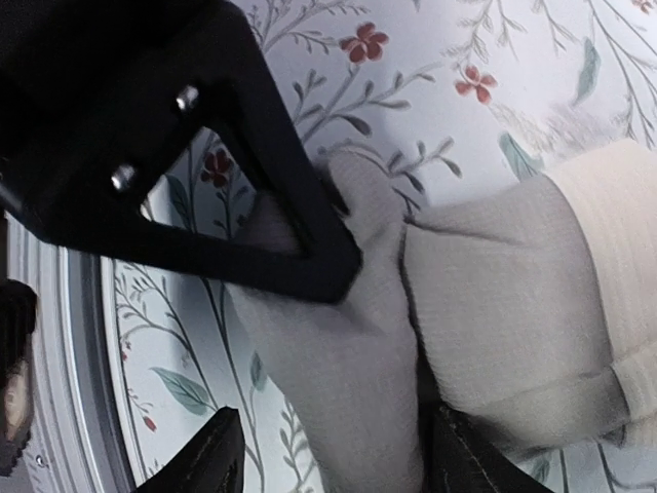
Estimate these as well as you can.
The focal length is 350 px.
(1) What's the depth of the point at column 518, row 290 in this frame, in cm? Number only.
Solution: 9
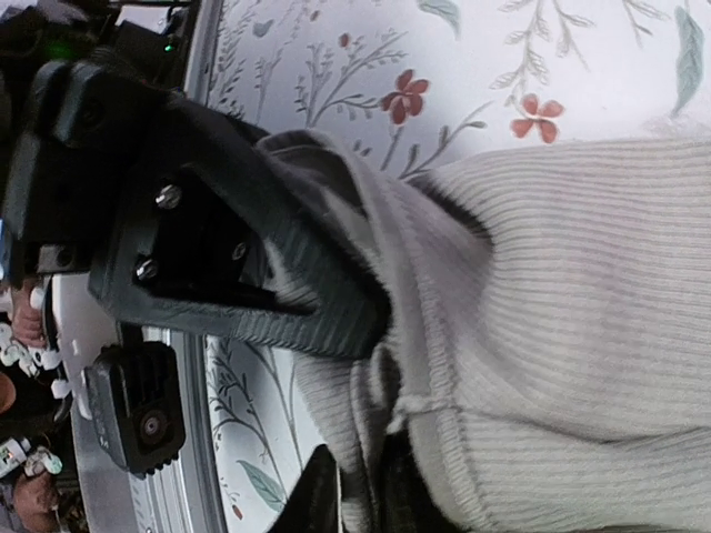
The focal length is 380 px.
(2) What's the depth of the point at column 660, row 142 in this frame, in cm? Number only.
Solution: 6
